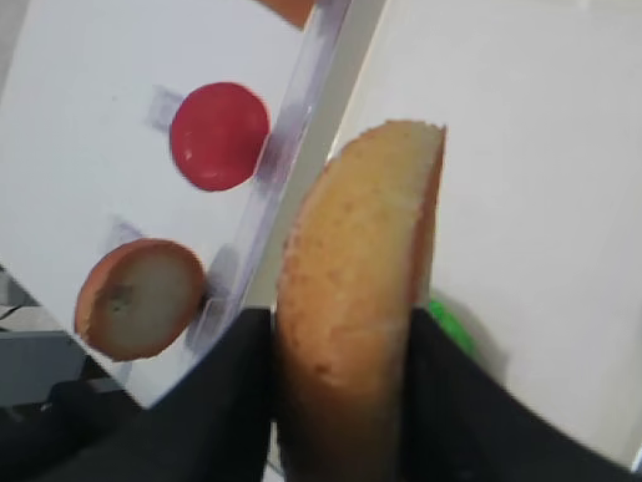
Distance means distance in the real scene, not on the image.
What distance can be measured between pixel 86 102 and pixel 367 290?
1.874 feet

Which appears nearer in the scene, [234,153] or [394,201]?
[394,201]

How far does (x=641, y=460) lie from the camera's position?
0.293m

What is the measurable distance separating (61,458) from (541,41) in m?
0.481

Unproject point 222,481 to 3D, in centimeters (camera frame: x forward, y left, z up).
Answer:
(7.5, 1.2, -2.9)

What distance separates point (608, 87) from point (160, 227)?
0.361 m

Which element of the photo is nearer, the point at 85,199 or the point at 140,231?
the point at 140,231

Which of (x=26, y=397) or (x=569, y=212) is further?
(x=26, y=397)

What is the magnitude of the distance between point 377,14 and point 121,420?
0.393 metres

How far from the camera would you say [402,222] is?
0.334 feet

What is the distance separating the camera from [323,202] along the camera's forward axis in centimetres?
11.0

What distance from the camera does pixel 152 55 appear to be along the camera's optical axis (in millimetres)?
546

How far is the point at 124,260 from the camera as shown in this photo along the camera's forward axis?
0.410 metres

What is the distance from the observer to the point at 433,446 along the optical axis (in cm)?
8.6

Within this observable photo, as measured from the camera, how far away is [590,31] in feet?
1.073

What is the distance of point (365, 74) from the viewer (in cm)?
41.3

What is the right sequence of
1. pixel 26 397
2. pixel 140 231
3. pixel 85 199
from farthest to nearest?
pixel 26 397 → pixel 85 199 → pixel 140 231

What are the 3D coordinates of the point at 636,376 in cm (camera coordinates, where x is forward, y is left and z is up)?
(29.8, -15.4, -6.6)

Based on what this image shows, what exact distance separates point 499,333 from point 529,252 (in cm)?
4.9

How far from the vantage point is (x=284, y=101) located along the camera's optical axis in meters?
0.437

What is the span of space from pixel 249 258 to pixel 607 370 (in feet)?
0.780

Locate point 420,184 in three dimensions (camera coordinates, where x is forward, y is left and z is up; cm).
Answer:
(10.8, -1.8, 1.0)

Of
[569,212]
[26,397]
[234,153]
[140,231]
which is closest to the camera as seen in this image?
[569,212]
